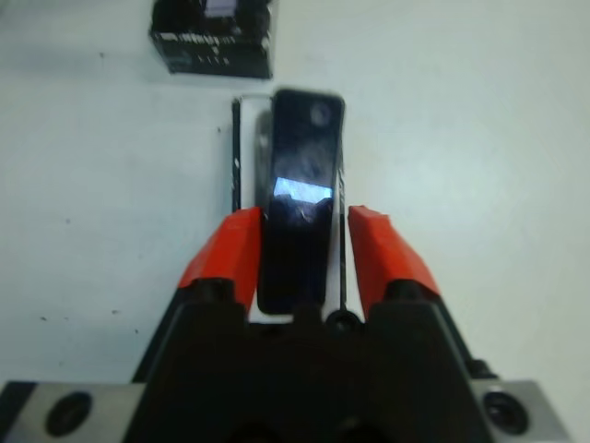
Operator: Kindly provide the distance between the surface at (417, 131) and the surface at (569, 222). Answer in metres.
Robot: 0.101m
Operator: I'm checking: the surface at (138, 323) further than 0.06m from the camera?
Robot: yes
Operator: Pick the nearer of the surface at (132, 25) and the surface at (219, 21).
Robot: the surface at (219, 21)
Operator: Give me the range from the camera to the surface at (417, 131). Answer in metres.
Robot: 0.151m
